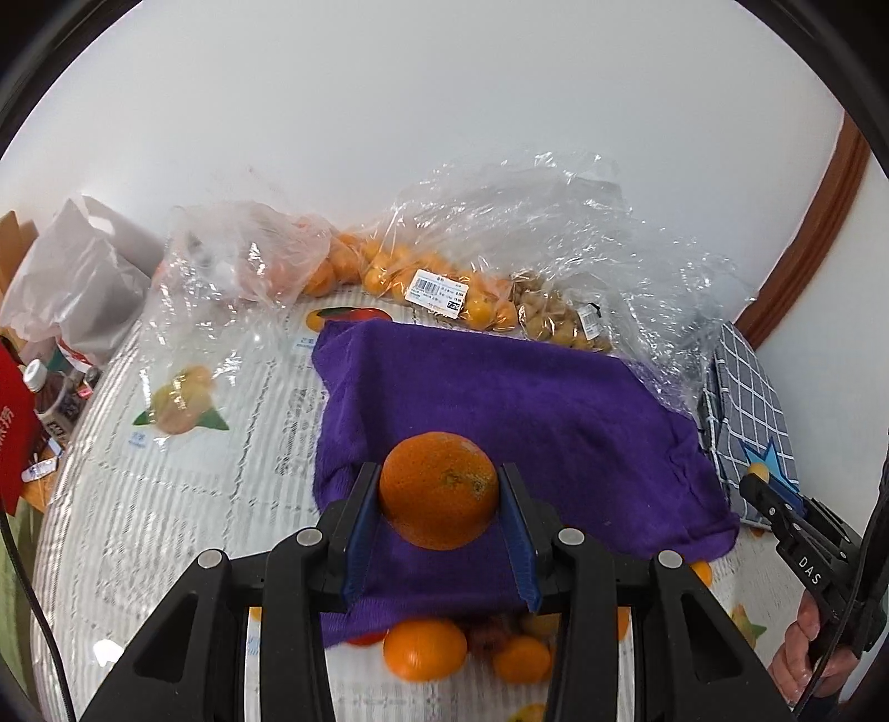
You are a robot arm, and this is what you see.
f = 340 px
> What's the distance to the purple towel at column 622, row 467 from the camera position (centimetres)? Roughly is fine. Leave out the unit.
26
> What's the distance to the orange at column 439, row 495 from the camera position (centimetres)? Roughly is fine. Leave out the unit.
10
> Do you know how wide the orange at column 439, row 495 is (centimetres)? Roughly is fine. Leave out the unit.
4
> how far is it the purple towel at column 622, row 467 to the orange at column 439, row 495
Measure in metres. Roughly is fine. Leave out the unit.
0.23
